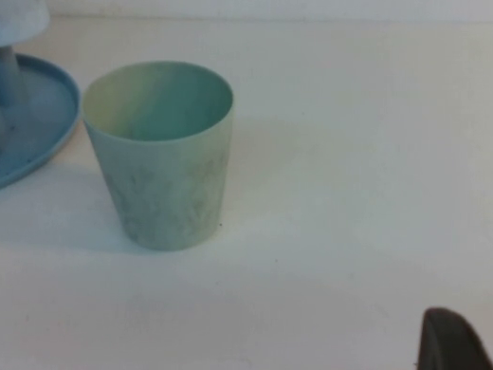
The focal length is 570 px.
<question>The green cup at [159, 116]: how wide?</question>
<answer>It measures about 0.067 meters.</answer>
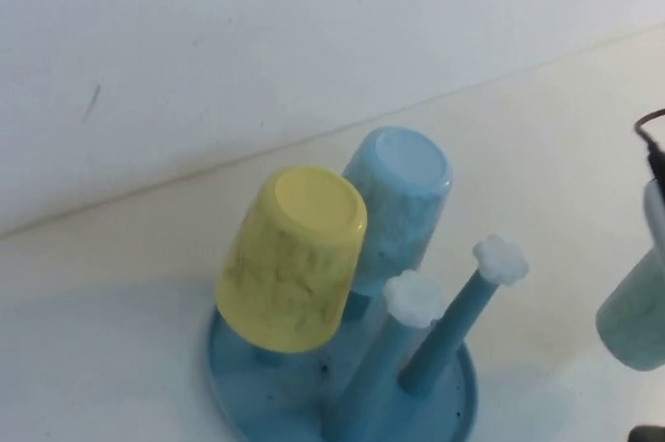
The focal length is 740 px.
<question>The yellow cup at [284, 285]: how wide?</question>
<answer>It measures about 0.065 meters.</answer>
